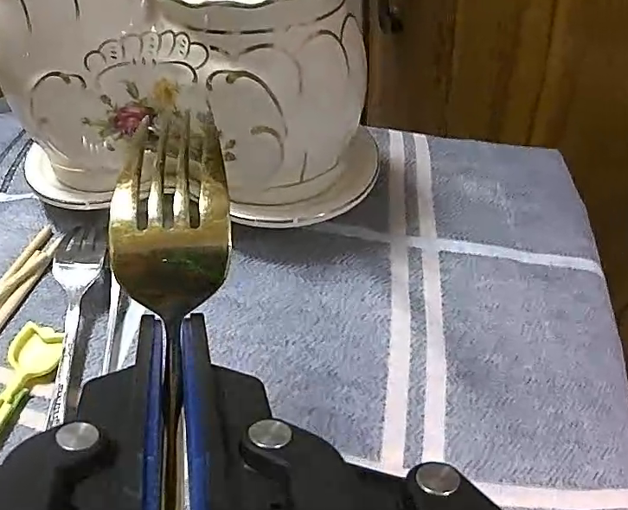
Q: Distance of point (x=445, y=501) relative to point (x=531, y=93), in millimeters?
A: 351 millimeters.
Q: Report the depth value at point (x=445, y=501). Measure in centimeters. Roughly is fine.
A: 7 centimeters.
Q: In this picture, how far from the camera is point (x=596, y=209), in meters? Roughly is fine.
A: 0.36 meters.
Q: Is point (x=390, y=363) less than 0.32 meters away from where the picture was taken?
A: Yes.
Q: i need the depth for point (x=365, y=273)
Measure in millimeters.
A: 238 millimeters.
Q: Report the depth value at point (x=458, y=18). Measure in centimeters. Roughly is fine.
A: 37 centimeters.
